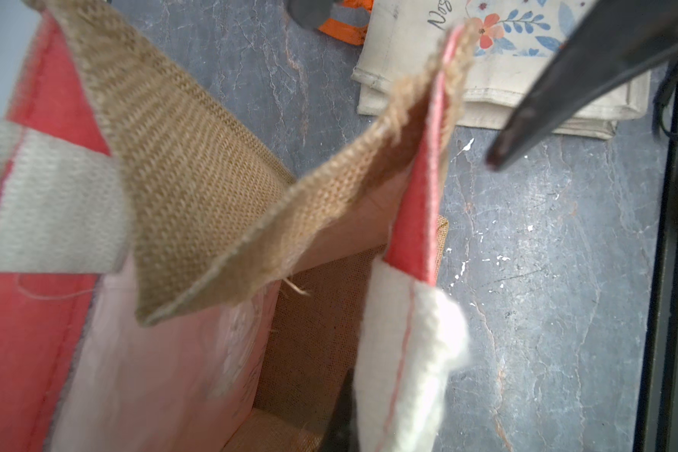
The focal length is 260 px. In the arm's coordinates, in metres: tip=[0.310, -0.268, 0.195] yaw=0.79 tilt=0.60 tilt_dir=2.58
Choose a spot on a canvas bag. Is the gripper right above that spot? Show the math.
Canvas bag: pixel (169, 134)
Spot straight below the gripper: (389, 300)
Offset right in the image ~ -0.055 m
Offset up in the image ~ 0.077 m
Image right, in the arm's axes = (cos(yaw), sin(yaw)) = (cos(0.79), sin(0.79)) = (0.704, 0.710)
Image up, in the arm's axes = (-sin(yaw), cos(yaw)) = (-0.710, 0.704)
Move = offset right * image right + offset up * image up = -0.055 * (0.704, 0.710) + 0.077 * (-0.710, 0.704) = (-0.093, 0.015) m
Goal = tip + move = (0.310, -0.268) + (-0.093, 0.015) = (0.217, -0.253) m
Length of the move = sqrt((-0.093)**2 + 0.015**2) = 0.094 m
Lined up (within 0.02 m)? 0.094 >= 0.02, so no
